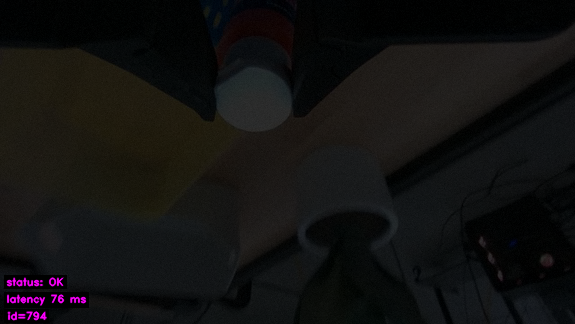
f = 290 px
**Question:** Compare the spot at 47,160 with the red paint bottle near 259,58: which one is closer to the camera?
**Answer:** The red paint bottle near 259,58.

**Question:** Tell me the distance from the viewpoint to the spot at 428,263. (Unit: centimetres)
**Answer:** 274.9 cm.

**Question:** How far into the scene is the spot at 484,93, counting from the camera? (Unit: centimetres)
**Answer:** 25.3 cm.

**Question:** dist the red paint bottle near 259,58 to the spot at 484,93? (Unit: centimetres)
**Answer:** 24.4 cm.

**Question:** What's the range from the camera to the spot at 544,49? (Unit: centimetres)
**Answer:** 22.5 cm.

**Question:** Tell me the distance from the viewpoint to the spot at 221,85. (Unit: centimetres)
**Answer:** 9.4 cm.

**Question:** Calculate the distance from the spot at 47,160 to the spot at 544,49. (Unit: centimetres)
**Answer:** 40.7 cm.

